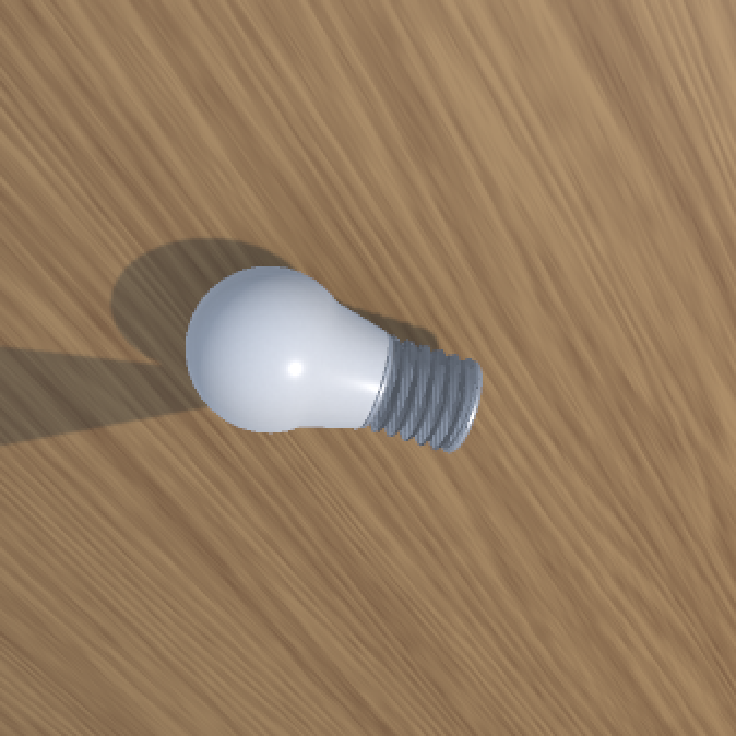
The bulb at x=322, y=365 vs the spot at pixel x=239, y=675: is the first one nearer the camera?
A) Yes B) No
A) Yes
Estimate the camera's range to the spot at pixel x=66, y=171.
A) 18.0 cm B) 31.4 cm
A) 18.0 cm
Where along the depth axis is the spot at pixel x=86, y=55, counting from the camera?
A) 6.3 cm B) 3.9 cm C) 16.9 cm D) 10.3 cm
C) 16.9 cm
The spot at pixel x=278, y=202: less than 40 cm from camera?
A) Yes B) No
A) Yes
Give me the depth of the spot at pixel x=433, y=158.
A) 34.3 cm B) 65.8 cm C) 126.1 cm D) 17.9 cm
D) 17.9 cm
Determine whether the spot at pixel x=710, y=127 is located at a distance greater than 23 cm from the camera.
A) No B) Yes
A) No
